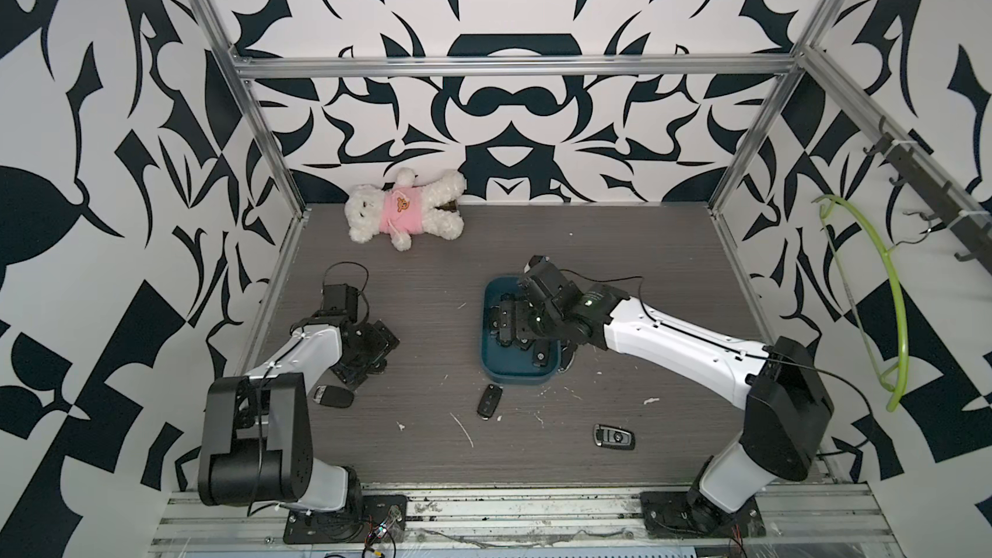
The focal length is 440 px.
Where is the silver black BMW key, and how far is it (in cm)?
(612, 437), 82.8 cm
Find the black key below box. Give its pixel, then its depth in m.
(490, 398), 0.873 m
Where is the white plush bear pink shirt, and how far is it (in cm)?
(402, 211), 110.2 cm
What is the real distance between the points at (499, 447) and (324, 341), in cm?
41.4
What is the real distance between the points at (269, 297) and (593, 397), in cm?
80.3
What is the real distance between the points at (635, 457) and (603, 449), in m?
0.06
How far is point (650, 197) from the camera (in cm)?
125.9
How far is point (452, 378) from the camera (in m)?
0.91
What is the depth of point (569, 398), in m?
0.89
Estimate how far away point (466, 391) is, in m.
0.89
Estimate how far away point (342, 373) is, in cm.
82.7
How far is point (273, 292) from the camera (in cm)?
110.5
